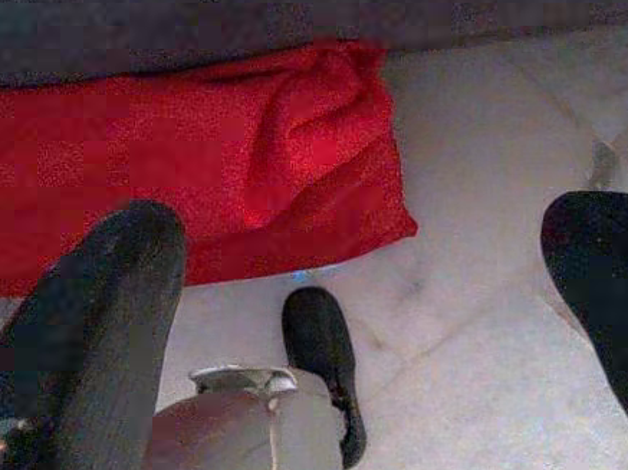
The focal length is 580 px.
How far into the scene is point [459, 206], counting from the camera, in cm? 62.2
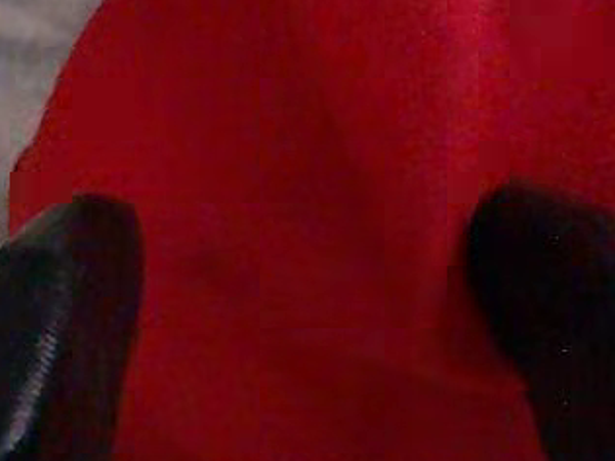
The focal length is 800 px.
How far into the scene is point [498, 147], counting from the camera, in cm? 10.3
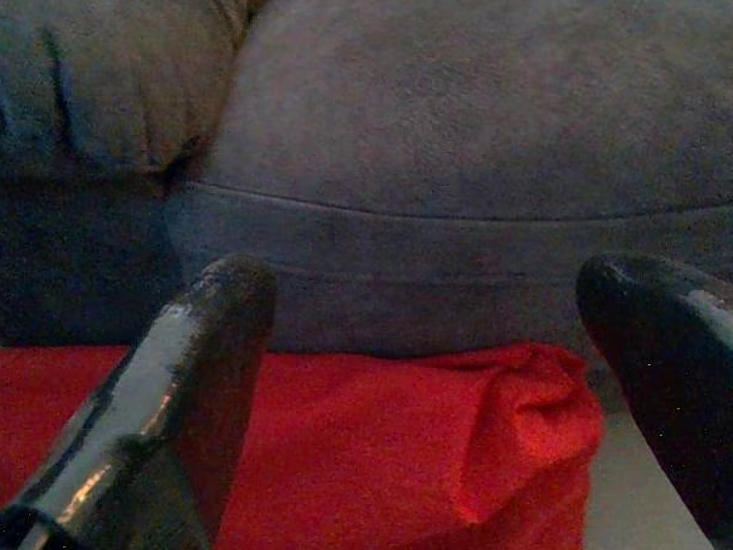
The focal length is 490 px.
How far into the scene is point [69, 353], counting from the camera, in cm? 34.4
